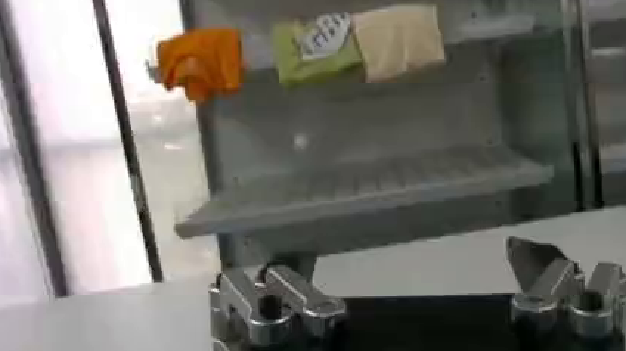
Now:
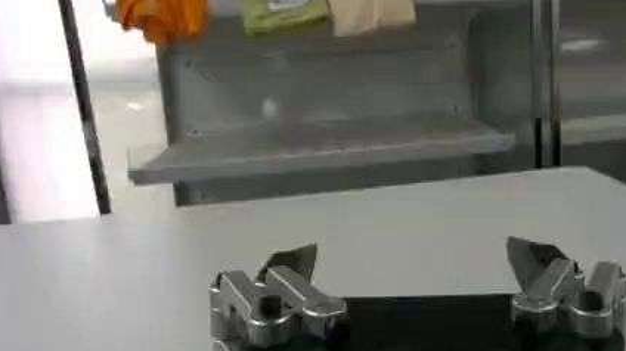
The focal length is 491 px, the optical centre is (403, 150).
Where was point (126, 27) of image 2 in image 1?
[168, 87]
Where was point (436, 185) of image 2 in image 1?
[482, 232]
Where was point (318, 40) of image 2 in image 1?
[350, 85]
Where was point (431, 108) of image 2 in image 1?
[466, 142]
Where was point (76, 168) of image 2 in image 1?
[126, 227]
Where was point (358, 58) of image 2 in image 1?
[389, 98]
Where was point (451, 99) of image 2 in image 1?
[484, 132]
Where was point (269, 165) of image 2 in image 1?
[310, 212]
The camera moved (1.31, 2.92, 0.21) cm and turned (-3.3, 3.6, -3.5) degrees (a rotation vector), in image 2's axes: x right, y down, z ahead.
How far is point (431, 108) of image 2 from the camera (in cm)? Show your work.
In image 1: (466, 142)
Lens distortion: small
With the camera's turn undone = (466, 142) rotated by (3.3, -3.6, 3.5) degrees = (436, 117)
Parallax in y = 117 - 108 = 9 px, too small to triangulate
Depth ~ 153.7 cm
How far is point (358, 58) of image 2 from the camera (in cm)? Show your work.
In image 1: (389, 98)
Lens distortion: small
With the camera's turn undone = (389, 98) rotated by (3.3, -3.6, 3.5) degrees = (362, 67)
Parallax in y = 67 - 58 = 9 px, too small to triangulate
Depth ~ 148.0 cm
